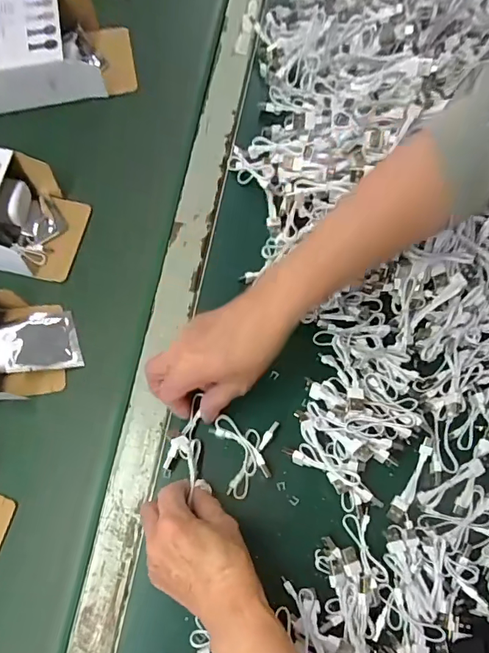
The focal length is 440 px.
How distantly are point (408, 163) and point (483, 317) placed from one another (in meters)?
0.196

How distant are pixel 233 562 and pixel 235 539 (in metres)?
0.021

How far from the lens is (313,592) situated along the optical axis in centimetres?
33.7

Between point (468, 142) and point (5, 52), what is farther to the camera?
point (5, 52)

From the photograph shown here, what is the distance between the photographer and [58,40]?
544 mm

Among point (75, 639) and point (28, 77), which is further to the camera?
point (28, 77)

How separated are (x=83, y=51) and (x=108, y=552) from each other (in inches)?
21.54

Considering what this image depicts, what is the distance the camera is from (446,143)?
0.334 meters

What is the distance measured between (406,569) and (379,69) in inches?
18.69

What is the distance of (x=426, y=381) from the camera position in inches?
16.55

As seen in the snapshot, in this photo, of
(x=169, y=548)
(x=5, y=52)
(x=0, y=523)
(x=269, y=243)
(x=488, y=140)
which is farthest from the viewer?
(x=5, y=52)

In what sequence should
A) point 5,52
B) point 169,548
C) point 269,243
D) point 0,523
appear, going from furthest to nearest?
point 5,52, point 269,243, point 0,523, point 169,548

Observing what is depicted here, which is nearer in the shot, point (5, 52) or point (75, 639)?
point (75, 639)

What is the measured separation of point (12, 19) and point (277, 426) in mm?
506

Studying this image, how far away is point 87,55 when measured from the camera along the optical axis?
598 millimetres

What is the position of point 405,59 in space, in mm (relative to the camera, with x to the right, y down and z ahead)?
(151, -230, 497)

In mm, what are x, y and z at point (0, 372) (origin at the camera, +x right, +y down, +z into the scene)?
(-234, 54, 426)

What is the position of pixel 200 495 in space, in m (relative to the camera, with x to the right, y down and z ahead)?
(-0.037, 0.149, 0.353)

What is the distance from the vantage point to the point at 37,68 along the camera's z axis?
540 mm

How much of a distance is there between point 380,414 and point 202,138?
0.361 meters

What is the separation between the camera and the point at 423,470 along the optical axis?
0.390 meters

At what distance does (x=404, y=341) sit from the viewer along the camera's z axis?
42.8cm

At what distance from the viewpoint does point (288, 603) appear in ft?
1.083
